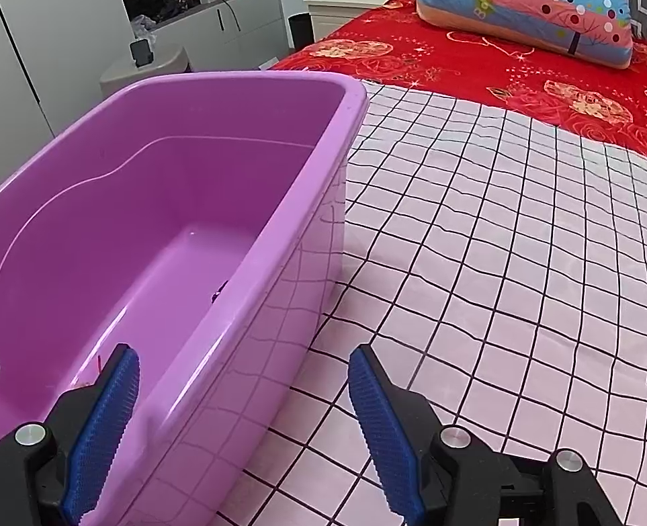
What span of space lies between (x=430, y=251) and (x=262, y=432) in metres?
0.244

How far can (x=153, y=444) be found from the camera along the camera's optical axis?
12.0cm

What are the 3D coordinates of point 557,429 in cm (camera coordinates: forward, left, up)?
(28.6, -20.2, -13.5)

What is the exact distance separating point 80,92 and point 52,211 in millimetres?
1353

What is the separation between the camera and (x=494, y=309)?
369 mm

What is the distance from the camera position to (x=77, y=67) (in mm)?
1236

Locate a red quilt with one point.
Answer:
(543, 82)

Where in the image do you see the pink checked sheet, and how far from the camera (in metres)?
(543,284), 0.384 metres

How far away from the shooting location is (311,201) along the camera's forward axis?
0.200m

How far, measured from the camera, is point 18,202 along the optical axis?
0.266 m

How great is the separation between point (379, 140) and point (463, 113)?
0.182m

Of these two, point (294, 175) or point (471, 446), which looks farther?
point (294, 175)

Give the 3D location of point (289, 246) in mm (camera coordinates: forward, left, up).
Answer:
(182, 15, 7)

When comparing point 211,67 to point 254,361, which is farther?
point 211,67

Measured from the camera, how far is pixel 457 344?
0.346 metres

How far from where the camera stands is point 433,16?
973mm

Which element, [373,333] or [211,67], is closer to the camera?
[373,333]

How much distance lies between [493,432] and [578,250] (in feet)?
0.817

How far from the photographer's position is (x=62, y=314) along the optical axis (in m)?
0.324
